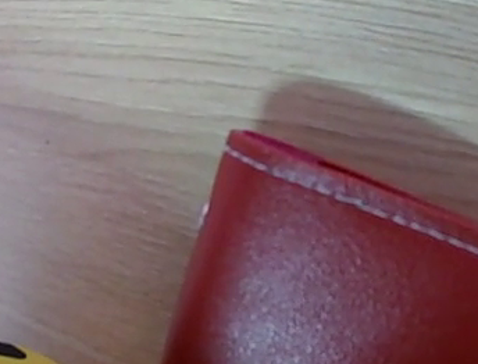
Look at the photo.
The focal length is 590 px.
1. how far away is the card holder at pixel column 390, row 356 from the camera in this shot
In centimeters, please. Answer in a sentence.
The camera is separated from the card holder at pixel column 390, row 356 by 8.8 centimeters.
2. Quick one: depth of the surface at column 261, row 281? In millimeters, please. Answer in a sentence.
Looking through the camera, the surface at column 261, row 281 is about 96 millimeters away.
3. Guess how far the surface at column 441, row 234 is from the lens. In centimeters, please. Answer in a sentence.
Relative to the camera, the surface at column 441, row 234 sits at a depth of 8.4 centimeters.
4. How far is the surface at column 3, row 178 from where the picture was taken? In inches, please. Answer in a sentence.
Along the camera's viewing axis, the surface at column 3, row 178 is 5.6 inches out.
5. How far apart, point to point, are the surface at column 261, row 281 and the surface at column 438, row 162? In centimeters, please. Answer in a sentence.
In the real scene, the surface at column 261, row 281 and the surface at column 438, row 162 are separated by 3.6 centimeters, point to point.
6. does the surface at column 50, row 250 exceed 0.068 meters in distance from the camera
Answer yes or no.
Yes.
